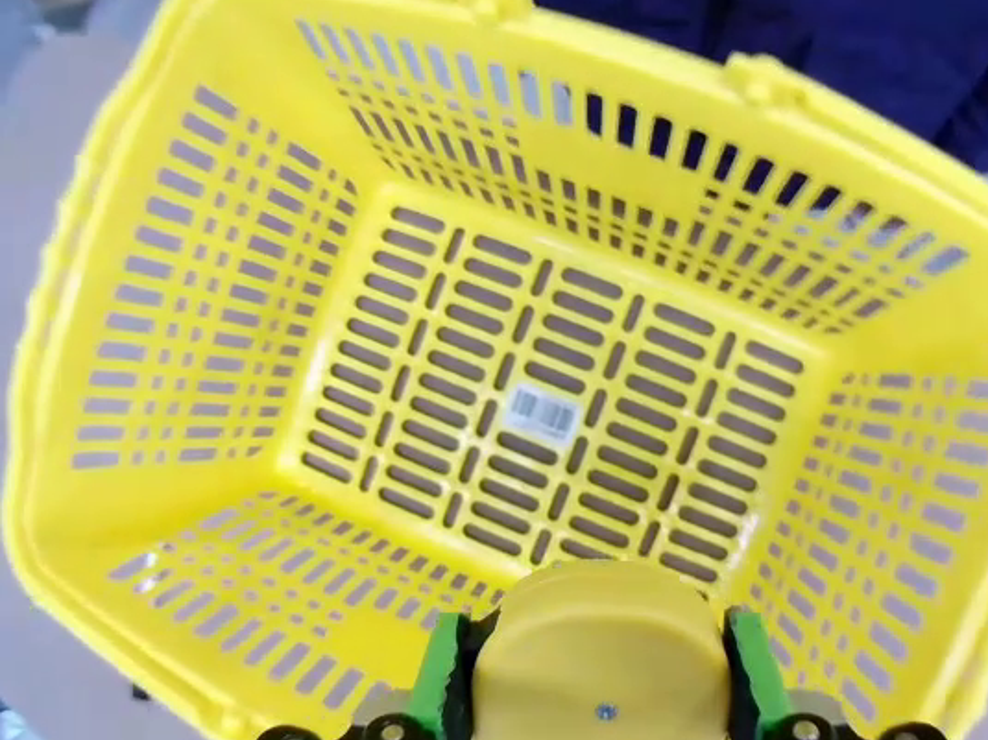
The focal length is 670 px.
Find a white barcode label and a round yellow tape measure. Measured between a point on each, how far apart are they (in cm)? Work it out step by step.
White barcode label: at (543, 406), depth: about 36.2 cm
Round yellow tape measure: at (595, 665), depth: about 12.0 cm
Difference in the image plane: about 6.5 cm
Depth difference = 36.2 - 12.0 = 24.2 cm
Straight-line distance = sqrt(difference in the image plane^2 + depth difference^2) = sqrt(6.5^2 + 24.2^2) = 25.1 cm
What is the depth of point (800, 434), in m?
0.354
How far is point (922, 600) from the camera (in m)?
0.208
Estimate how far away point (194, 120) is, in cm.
21.2
